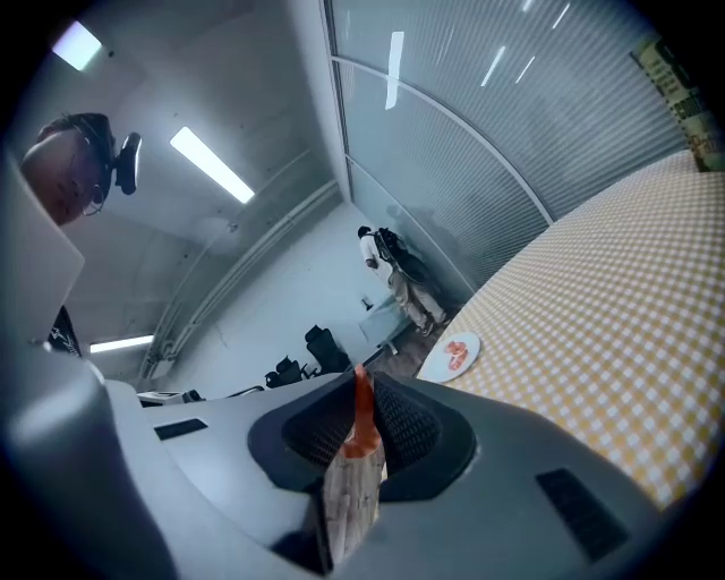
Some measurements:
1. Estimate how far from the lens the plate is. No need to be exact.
About 0.4 meters
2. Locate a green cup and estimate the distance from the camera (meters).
I can't answer that: there isn't a green cup in the photo.
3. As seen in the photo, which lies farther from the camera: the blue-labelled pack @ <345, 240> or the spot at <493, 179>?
I don't see the blue-labelled pack anywhere in the frame.
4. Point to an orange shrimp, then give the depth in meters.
<360, 409>, 0.1 meters
